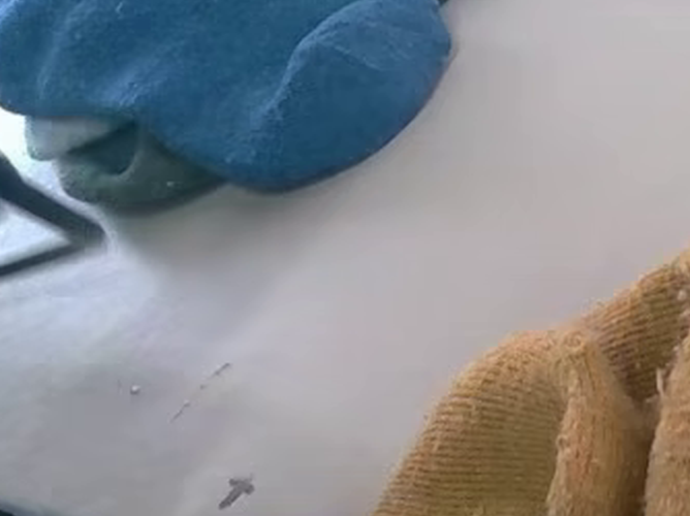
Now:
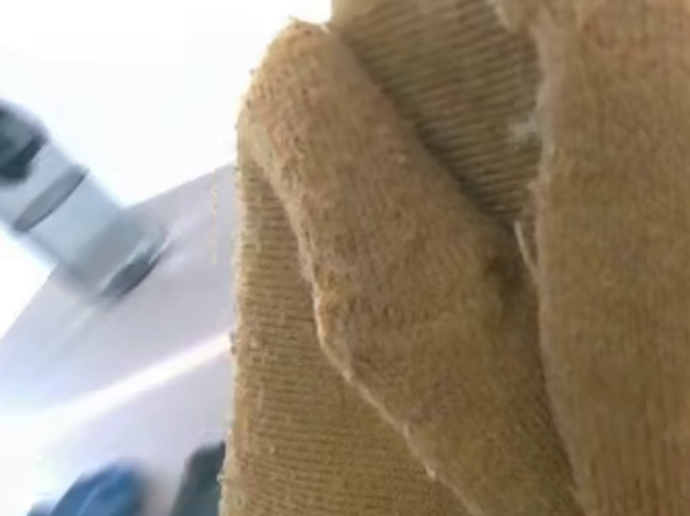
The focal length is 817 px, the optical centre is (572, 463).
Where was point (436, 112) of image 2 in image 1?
moved
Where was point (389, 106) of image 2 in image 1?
moved
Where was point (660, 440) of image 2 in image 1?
moved
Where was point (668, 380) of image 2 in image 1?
moved
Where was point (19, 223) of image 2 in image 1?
out of view
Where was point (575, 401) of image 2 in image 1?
moved
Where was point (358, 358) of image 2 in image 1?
moved
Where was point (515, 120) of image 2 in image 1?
moved
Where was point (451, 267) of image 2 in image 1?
moved
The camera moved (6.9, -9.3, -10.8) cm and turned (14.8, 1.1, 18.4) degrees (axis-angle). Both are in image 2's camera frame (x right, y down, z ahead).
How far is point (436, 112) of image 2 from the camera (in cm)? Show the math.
In image 1: it moved, so can't triangulate
Depth by eye ~ 7.9 cm
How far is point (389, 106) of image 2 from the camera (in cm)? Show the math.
In image 1: it moved, so can't triangulate
Depth by eye ~ 8.0 cm
